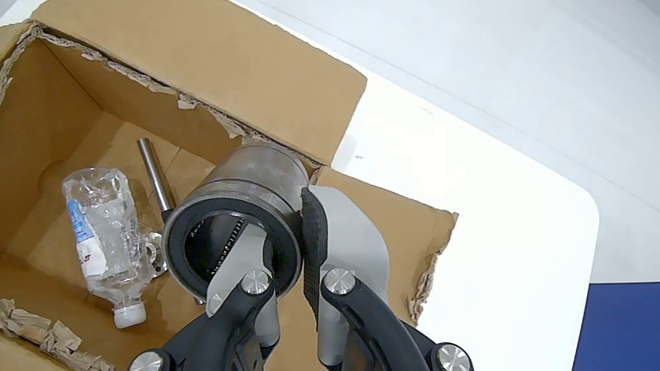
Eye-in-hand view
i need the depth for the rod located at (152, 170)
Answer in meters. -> approx. 0.392 m
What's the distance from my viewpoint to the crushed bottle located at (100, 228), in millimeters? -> approx. 334 mm
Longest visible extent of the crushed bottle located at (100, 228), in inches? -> approx. 6.9 in
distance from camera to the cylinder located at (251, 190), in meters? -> approx. 0.114 m
